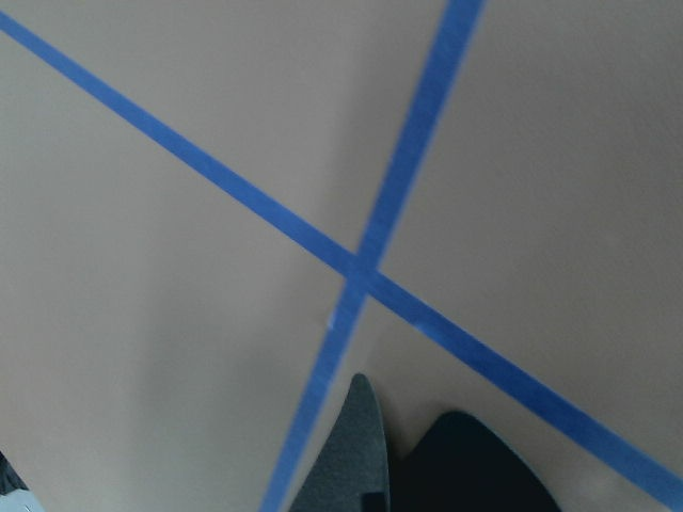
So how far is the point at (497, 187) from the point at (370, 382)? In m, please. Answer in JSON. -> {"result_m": 0.09}
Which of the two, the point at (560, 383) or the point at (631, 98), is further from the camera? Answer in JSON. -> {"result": "point at (560, 383)"}
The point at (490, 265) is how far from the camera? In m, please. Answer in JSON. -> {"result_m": 0.15}
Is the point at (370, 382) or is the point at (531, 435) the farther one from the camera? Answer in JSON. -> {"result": "point at (370, 382)"}
